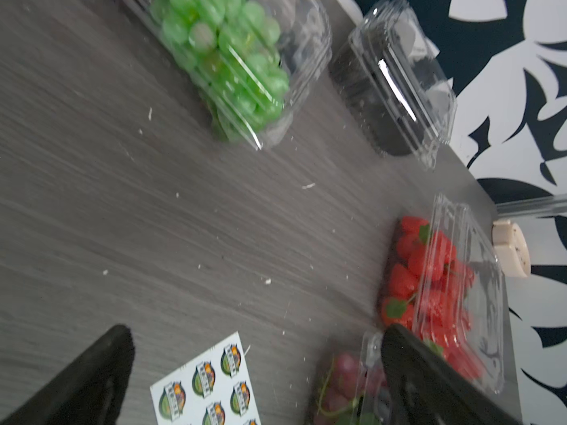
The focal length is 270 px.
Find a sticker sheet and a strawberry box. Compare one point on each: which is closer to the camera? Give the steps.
Sticker sheet: at (203, 397), depth ≈ 19.8 cm
Strawberry box: at (443, 282), depth ≈ 33.1 cm
Comparison: 19.8 < 33.1
Closer to the camera: sticker sheet
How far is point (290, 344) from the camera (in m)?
0.253
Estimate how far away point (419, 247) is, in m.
0.358
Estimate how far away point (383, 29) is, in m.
0.333
